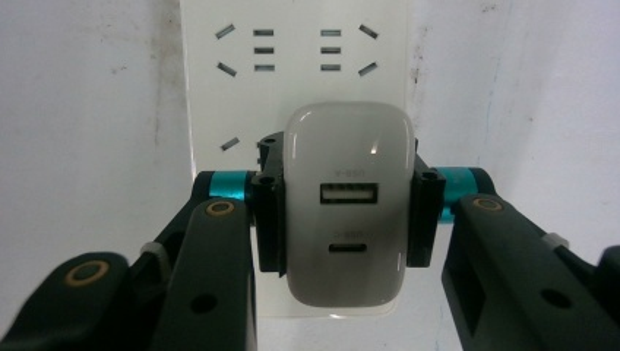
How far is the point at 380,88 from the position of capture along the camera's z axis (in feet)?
0.40

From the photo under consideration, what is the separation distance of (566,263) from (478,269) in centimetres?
1.8

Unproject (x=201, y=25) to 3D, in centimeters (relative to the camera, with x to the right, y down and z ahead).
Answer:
(-3.9, -5.5, 11.5)

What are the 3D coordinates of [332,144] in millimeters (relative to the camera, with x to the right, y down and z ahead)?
(7, -9, 87)

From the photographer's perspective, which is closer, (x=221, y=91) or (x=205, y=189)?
(x=205, y=189)

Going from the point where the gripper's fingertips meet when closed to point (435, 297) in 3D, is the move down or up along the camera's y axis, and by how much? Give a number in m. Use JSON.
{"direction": "down", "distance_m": 0.057}

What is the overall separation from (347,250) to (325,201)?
0.054 feet

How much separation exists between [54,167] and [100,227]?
3.6cm

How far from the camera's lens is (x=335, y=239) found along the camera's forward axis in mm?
92

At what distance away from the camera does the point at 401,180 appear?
0.09 m

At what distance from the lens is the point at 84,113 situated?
14.9 centimetres

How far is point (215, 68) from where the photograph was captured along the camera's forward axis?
0.12 metres

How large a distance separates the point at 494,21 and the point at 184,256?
0.16 m

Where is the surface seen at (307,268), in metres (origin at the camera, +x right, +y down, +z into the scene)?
(0.000, 0.027, 0.094)

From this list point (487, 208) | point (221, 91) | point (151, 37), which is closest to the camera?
point (487, 208)

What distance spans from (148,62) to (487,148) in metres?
0.17

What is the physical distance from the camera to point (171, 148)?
153mm

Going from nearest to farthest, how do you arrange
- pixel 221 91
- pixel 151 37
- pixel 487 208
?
1. pixel 487 208
2. pixel 221 91
3. pixel 151 37

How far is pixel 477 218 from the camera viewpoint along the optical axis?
0.236 ft

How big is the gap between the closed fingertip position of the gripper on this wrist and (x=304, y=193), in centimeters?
2.6

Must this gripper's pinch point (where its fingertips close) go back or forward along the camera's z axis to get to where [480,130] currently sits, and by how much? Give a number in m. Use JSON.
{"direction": "forward", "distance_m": 0.043}

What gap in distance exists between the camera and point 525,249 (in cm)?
6.2

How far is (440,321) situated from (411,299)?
21 millimetres

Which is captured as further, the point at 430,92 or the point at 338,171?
the point at 430,92

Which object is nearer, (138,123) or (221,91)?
(221,91)

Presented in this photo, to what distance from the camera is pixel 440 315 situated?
0.17 meters

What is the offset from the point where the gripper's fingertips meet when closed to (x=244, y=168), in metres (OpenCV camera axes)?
(-0.034, -0.011, 0.013)
